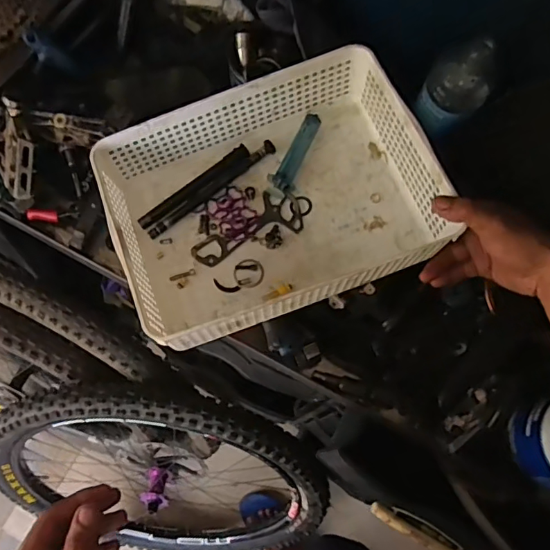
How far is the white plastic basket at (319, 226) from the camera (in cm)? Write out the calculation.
Edges: (117, 257), (429, 140)
True size ≈ 36.3 cm
Size in pixels = √((429 - 117)² + (257 - 140)²) = 333 px
Focal length ≈ 500 px
Depth = focal length · true size / size in pixels = 500 · 36.3 / 333 = 54.5 cm
